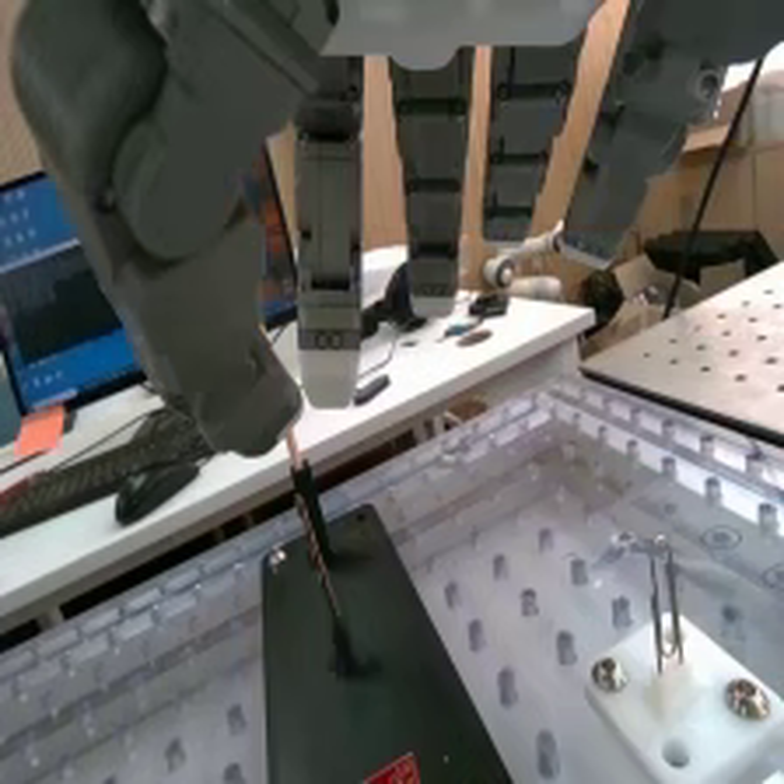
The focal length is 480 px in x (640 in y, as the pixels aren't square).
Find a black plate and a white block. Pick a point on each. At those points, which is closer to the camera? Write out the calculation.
Black plate: pixel (390, 638), depth ≈ 19.1 cm
White block: pixel (680, 708), depth ≈ 13.5 cm
Depths: 13.5 < 19.1
Answer: white block
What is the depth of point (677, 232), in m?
2.34
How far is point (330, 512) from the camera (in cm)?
31.3
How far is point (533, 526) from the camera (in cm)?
23.8
